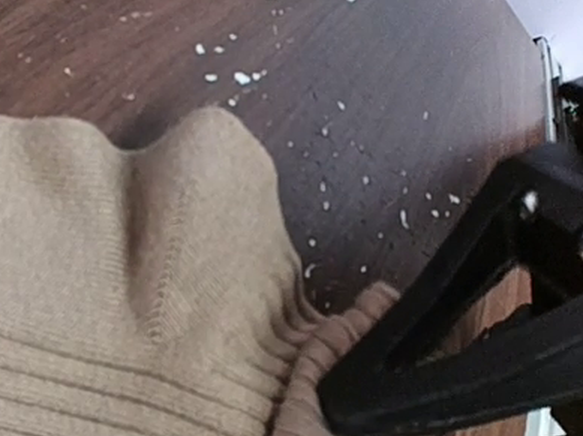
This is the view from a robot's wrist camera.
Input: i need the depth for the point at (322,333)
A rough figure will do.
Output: 11 cm.
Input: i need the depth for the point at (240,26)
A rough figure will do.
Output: 16 cm.
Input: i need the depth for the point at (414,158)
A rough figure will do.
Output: 20 cm.
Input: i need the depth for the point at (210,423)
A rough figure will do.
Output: 9 cm.
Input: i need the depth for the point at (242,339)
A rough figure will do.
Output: 10 cm.
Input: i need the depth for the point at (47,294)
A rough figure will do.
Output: 8 cm.
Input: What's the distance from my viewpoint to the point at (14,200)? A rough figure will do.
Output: 8 cm.
